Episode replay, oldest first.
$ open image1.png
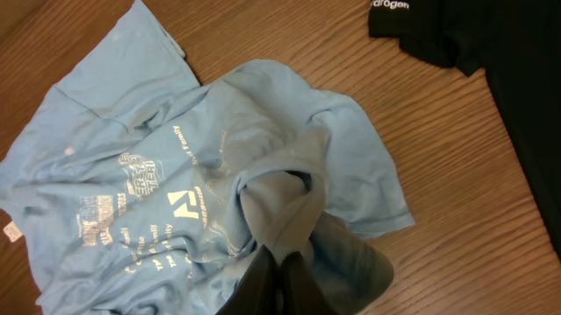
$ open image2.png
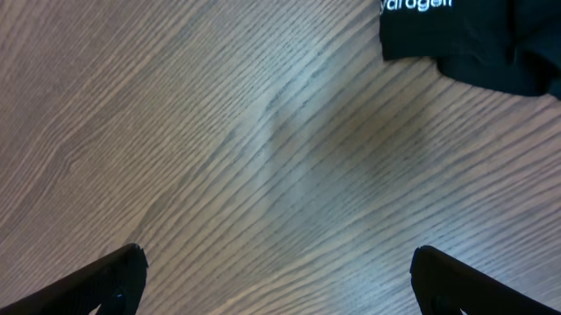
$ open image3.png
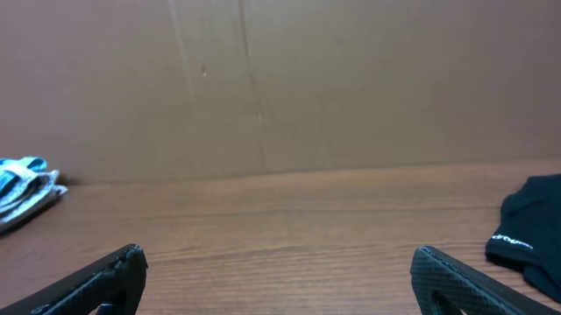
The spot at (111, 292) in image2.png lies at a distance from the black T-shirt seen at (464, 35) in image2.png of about 22.3 centimetres.
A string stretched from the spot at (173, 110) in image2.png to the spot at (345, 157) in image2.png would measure 15.1 centimetres.
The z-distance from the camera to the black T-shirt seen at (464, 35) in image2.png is 17.8 centimetres.
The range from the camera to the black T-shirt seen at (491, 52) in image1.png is 30.8 centimetres.
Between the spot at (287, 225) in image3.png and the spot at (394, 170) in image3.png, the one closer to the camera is the spot at (287, 225) in image3.png.
